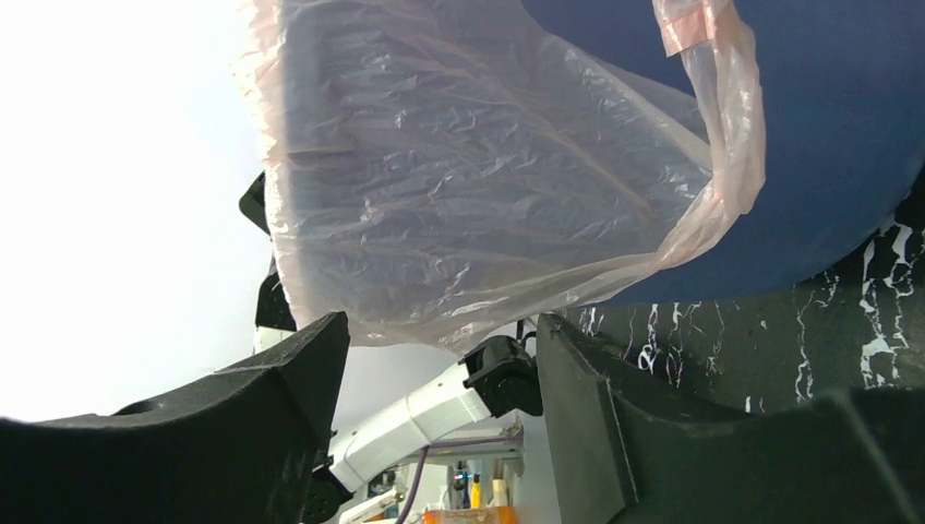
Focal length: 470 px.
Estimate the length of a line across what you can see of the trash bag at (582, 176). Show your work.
Real size ≈ 14.7 cm
Endpoints: (266, 176), (763, 176)
Apparent size = 763 - 266 = 497 px
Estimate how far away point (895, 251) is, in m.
0.230
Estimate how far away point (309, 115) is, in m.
0.139
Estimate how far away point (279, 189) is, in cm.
14.5
